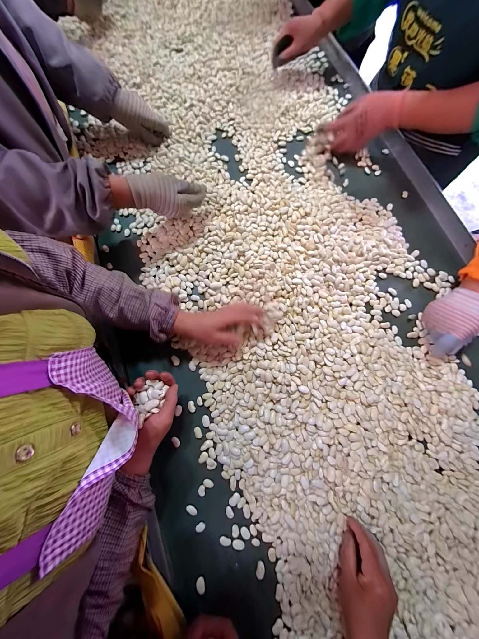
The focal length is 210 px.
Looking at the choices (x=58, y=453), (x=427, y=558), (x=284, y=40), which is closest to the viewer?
(x=58, y=453)

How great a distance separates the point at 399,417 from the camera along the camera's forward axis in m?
0.40

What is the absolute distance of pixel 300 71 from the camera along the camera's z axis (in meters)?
0.63

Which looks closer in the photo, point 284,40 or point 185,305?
point 185,305

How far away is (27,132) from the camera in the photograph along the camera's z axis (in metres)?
0.35

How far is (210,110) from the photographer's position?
595mm

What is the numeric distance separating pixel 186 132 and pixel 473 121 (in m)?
0.65

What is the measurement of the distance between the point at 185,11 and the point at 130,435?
3.934ft

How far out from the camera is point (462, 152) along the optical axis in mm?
546

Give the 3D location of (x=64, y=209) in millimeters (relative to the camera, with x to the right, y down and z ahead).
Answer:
(-272, -171, 331)

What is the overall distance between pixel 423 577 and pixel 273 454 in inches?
10.84

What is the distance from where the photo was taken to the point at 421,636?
12.31 inches

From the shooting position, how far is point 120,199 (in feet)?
1.24

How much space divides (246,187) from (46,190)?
406mm

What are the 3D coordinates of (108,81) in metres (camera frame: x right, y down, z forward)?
(-0.278, -0.504, 0.452)

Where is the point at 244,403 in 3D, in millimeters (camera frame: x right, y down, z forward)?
(9, 160, 408)

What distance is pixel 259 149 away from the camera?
56.6 centimetres

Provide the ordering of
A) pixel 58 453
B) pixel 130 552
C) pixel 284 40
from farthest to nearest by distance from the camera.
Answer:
pixel 284 40
pixel 130 552
pixel 58 453

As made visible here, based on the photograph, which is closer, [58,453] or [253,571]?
[58,453]

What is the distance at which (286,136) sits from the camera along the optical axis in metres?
0.58

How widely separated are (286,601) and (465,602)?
275mm

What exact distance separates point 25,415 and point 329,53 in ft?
3.64

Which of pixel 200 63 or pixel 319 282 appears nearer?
pixel 319 282
